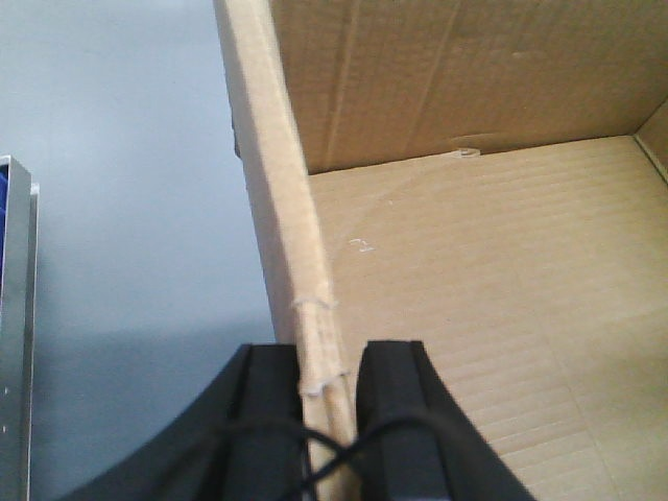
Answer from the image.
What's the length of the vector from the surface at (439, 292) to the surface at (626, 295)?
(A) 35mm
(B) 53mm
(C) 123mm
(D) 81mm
C
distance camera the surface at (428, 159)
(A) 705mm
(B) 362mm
B
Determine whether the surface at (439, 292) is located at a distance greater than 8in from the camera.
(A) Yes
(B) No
A
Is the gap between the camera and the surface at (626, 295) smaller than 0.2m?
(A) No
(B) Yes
A
